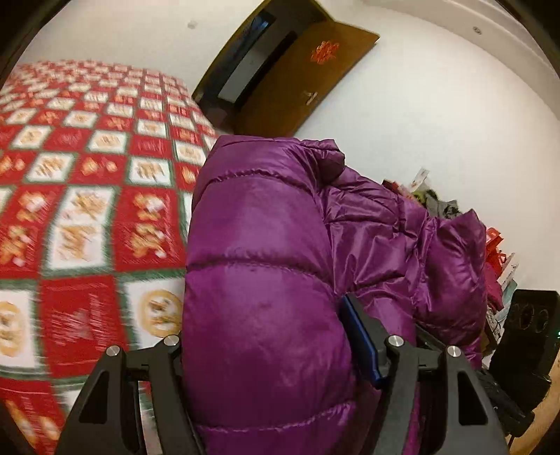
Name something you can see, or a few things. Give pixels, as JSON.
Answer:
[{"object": "bed", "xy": [81, 195]}]

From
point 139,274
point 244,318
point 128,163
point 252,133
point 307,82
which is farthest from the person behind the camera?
point 252,133

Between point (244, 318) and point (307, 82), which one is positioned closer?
point (244, 318)

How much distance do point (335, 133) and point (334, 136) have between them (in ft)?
0.11

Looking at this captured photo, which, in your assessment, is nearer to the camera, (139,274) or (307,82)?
(139,274)

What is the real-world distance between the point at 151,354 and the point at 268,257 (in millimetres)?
65

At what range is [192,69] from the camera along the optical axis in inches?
56.92

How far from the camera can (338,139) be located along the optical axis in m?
1.79

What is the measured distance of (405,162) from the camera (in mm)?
1410

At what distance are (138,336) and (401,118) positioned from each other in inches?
78.15

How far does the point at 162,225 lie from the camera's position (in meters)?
0.29

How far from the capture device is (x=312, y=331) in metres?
0.08

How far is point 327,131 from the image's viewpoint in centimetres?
185.9

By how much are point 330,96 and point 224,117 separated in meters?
1.60

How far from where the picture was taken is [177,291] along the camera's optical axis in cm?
24.7

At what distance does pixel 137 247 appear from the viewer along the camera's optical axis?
0.799 feet

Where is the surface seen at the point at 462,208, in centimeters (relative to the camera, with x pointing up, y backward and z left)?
(24.3, -112.6, -128.5)

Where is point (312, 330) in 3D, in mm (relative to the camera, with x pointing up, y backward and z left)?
(-35, -80, -12)
